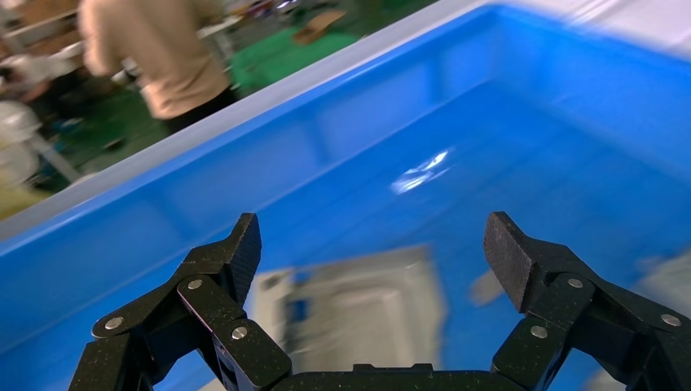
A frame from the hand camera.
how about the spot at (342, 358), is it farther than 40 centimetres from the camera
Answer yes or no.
no
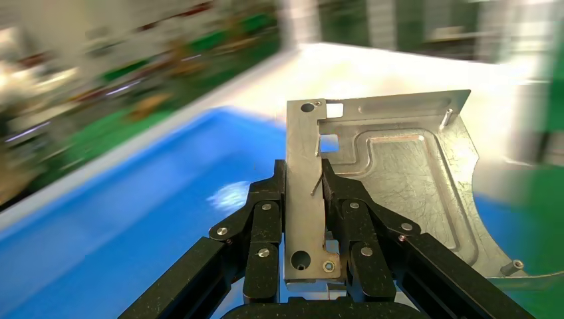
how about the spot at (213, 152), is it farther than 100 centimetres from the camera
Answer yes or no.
no
